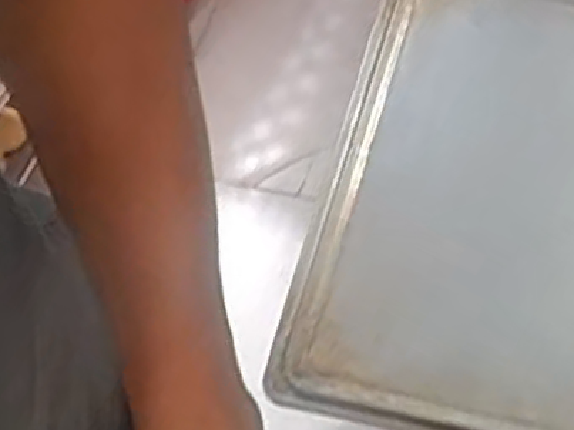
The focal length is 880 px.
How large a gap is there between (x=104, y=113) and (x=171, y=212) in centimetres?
4.4

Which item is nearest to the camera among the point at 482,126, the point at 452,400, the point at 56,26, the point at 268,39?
the point at 56,26

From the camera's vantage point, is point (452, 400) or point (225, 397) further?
point (452, 400)

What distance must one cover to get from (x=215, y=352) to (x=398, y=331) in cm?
21.2

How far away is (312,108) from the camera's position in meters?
1.480

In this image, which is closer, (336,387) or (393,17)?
(336,387)

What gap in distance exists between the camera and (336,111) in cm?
146.3

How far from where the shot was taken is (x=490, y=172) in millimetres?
568

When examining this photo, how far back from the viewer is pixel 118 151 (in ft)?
1.088

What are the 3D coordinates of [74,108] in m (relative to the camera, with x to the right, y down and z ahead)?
(-0.076, -0.039, 0.329)

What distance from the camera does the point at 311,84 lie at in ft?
4.963

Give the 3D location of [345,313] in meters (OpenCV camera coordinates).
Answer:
(0.035, 0.059, 0.531)

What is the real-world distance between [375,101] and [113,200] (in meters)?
0.300

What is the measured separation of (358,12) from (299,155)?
288 mm

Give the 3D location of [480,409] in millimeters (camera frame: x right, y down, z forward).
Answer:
(107, 108, 487)

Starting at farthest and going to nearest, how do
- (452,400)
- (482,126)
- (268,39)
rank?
(268,39) → (482,126) → (452,400)

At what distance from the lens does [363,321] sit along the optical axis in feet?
1.738

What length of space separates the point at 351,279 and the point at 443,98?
0.476 ft

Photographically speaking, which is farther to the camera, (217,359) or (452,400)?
(452,400)

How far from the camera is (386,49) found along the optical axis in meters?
0.611

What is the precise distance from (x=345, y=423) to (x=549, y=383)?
11.7 centimetres

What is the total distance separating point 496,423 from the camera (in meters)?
0.479

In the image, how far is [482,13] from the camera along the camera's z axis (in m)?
0.623
